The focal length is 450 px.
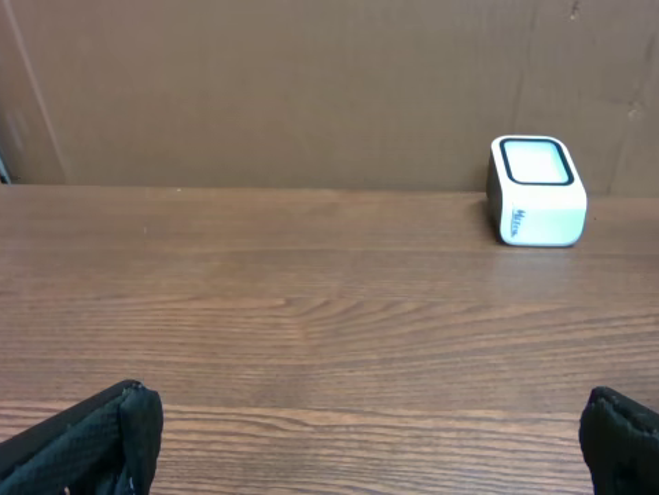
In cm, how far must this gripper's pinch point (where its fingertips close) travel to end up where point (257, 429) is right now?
22.1

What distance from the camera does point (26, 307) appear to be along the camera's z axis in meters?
0.417

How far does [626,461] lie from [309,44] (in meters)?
0.576

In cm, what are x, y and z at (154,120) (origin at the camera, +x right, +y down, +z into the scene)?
(-24.6, -18.0, 65.0)

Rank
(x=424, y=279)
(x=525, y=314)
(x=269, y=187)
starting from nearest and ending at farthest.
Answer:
(x=525, y=314), (x=424, y=279), (x=269, y=187)

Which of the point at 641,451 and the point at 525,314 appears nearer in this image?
the point at 641,451

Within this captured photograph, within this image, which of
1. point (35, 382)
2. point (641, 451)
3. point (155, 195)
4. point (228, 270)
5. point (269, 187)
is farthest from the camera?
point (269, 187)

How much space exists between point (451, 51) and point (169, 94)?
14.96 inches

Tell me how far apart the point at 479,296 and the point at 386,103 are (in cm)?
30.3

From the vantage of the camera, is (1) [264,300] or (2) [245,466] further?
(1) [264,300]

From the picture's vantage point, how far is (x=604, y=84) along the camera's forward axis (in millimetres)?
528

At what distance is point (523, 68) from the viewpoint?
21.02 inches

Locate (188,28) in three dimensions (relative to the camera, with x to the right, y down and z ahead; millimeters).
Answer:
(-178, -278, 580)

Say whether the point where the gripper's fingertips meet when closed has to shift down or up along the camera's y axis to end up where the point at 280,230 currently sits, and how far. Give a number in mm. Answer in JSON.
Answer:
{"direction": "up", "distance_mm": 54}

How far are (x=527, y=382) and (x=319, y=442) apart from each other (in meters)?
0.156

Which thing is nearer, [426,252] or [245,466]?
[245,466]

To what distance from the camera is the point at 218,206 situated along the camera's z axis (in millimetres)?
592

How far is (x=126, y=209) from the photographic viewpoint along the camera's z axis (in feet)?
1.938

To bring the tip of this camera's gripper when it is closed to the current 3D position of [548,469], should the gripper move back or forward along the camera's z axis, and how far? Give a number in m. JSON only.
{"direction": "forward", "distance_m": 0.160}

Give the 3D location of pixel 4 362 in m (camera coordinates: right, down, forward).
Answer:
(-0.247, 0.088, 0.358)

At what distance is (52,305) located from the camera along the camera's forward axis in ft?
1.369

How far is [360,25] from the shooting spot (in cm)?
54.3

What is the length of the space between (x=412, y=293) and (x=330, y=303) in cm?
7.8

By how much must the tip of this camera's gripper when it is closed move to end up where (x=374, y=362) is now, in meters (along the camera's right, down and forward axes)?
(0.028, 0.053, 0.243)

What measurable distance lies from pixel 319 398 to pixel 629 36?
0.541 metres

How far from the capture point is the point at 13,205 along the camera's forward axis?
2.013ft

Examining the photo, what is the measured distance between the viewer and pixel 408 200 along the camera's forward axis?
1.942 feet
